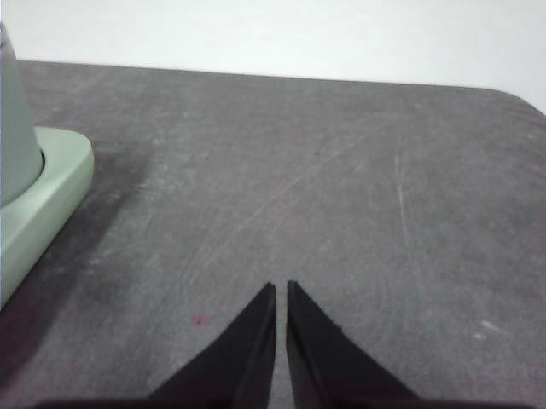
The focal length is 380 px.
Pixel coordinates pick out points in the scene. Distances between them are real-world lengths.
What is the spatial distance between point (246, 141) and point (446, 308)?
0.285 metres

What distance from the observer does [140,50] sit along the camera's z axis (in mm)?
652

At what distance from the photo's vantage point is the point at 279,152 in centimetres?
43.9

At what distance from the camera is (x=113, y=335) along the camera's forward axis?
23.3 cm

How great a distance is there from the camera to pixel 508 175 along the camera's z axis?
42.6 cm

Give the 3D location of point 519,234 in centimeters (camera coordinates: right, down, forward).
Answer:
(21.1, 2.8, 33.9)

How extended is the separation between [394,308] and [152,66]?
0.587 m

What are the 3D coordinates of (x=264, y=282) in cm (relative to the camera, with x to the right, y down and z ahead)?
(-1.1, 5.7, 27.6)

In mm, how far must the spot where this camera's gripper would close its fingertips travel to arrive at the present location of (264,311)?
24

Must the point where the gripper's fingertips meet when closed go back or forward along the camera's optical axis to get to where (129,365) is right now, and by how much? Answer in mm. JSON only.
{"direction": "forward", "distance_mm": 95}

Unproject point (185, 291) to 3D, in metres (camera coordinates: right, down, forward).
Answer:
(-0.065, 0.061, 0.264)

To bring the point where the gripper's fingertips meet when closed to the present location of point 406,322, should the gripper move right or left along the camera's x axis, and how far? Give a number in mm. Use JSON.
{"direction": "right", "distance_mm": 82}

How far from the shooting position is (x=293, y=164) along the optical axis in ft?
1.368

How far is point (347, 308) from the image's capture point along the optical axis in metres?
0.260

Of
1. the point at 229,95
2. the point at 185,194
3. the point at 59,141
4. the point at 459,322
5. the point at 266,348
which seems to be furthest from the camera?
the point at 229,95

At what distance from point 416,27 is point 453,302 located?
0.510m

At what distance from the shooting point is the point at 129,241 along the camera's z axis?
301 mm

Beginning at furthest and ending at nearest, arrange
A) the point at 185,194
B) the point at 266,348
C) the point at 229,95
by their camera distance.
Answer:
the point at 229,95 → the point at 185,194 → the point at 266,348

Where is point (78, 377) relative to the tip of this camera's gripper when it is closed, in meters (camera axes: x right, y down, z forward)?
(-0.110, 0.065, 0.087)

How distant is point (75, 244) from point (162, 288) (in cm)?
8.4

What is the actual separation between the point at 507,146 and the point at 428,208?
0.685ft

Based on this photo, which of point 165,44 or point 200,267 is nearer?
point 200,267

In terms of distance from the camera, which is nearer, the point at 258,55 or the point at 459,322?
the point at 459,322

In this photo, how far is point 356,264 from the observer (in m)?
0.296

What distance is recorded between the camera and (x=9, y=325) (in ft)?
0.766

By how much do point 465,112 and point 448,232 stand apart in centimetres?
32.5

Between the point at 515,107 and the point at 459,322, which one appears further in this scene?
the point at 515,107
